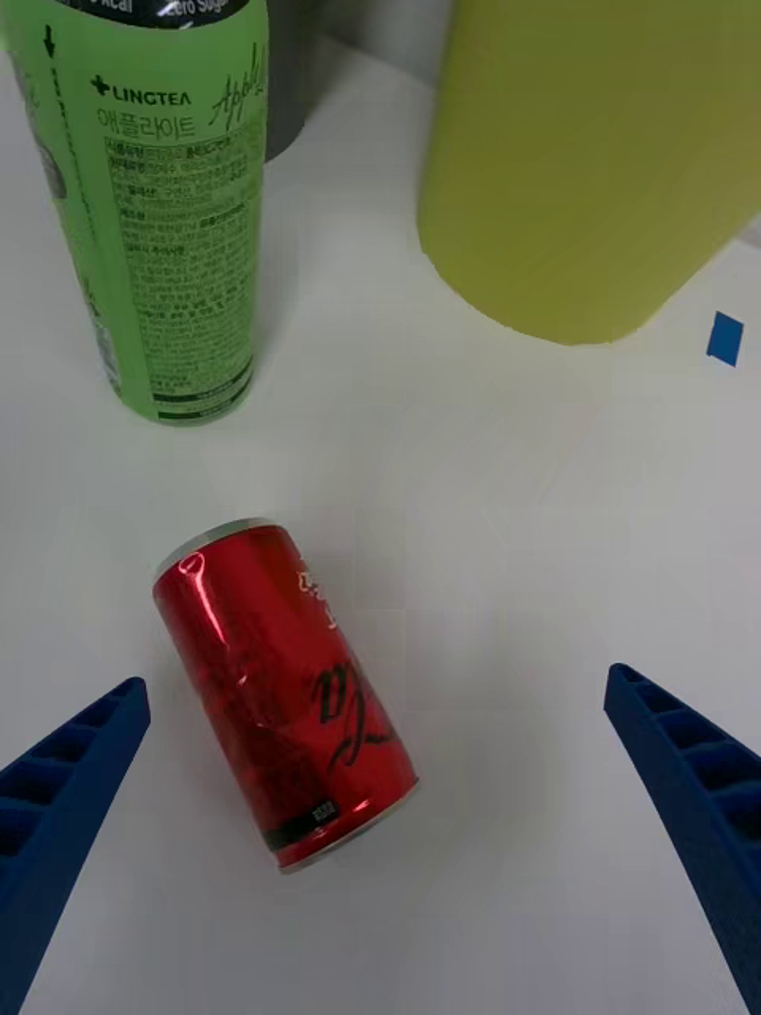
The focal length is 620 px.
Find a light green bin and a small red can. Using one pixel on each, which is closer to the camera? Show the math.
Light green bin: pixel (585, 157), depth ≈ 24.4 cm
Small red can: pixel (287, 693), depth ≈ 18.9 cm
Compare the depths: 18.9 < 24.4
Closer: small red can
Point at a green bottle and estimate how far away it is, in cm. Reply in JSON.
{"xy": [157, 191], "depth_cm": 16.5}
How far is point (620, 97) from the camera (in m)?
0.22
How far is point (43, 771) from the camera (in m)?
0.11
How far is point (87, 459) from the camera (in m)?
0.26
